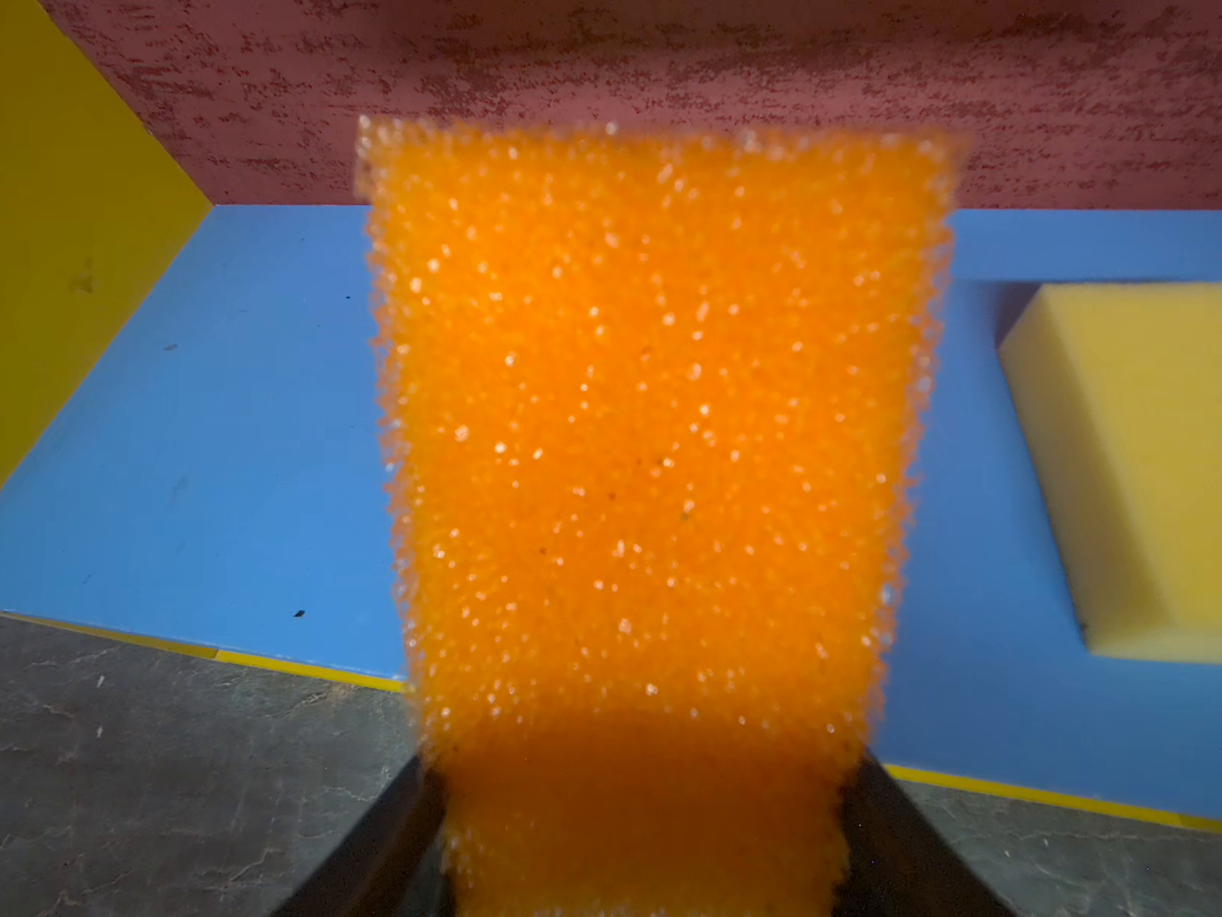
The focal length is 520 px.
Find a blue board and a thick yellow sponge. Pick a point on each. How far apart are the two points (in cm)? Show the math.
Blue board: at (191, 517), depth ≈ 18.8 cm
Thick yellow sponge: at (1194, 396), depth ≈ 14.3 cm
Difference across the image ≈ 32.0 cm
Depth difference = 18.8 - 14.3 = 4.5 cm
Total distance = sqrt(difference across the image^2 + depth difference^2) = sqrt(32.0^2 + 4.5^2) = 32.3 cm
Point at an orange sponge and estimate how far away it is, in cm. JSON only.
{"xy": [659, 326], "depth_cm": 6.2}
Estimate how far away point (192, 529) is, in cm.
18.6
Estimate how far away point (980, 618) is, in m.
0.146
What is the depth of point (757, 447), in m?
0.064
